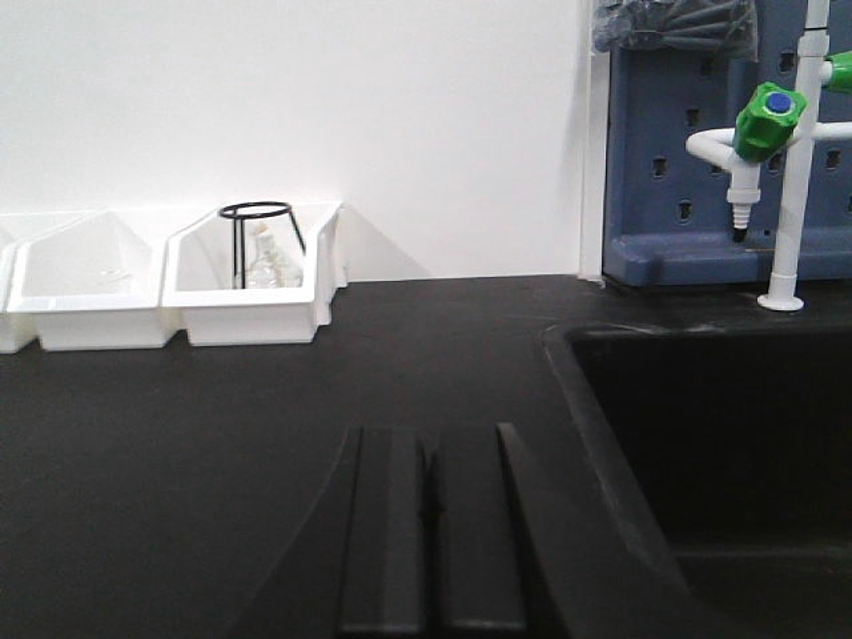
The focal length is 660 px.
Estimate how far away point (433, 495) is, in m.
0.095
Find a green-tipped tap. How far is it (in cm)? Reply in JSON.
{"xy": [767, 120], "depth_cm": 47.4}
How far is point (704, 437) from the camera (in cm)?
69.8
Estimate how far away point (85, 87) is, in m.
0.816
